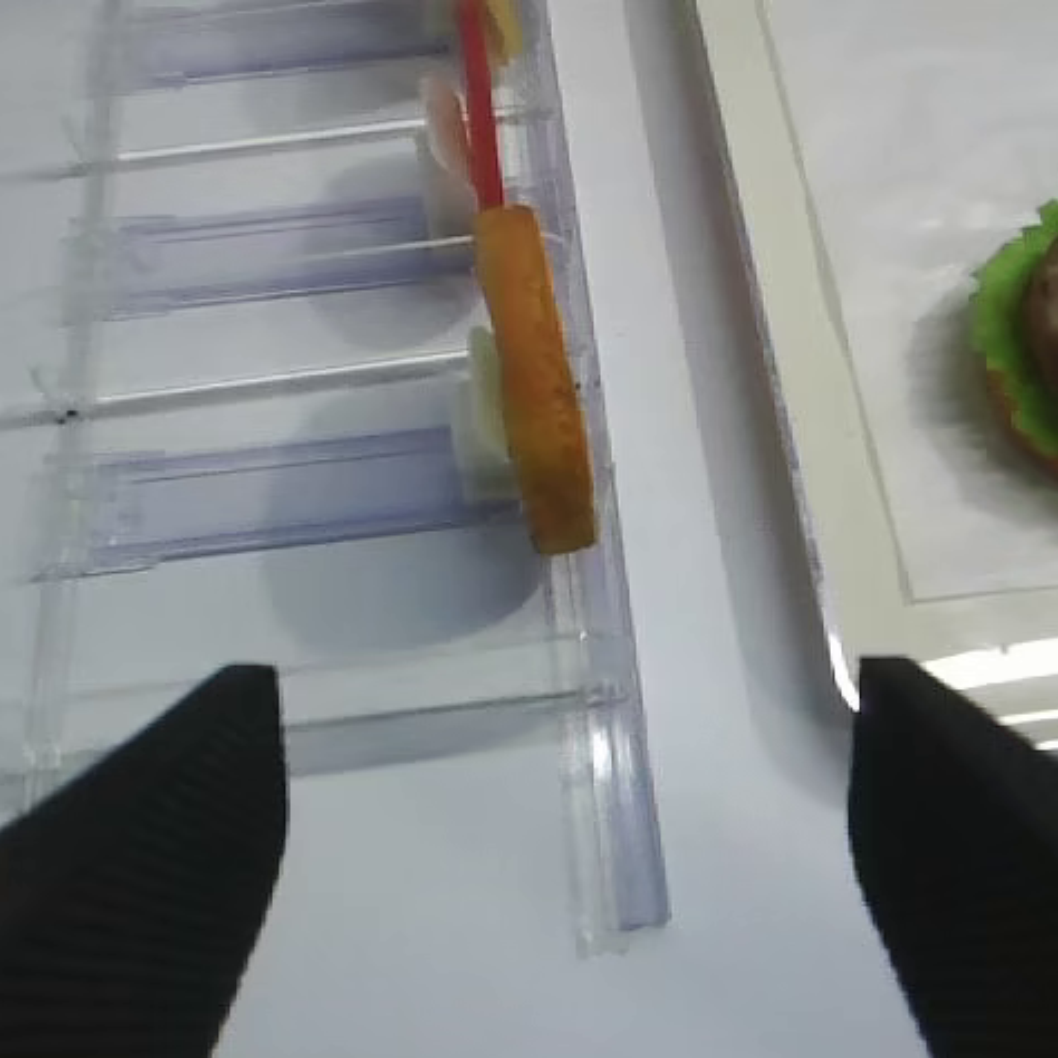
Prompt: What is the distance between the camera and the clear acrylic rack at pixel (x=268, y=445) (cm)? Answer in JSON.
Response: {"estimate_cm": 36.5}

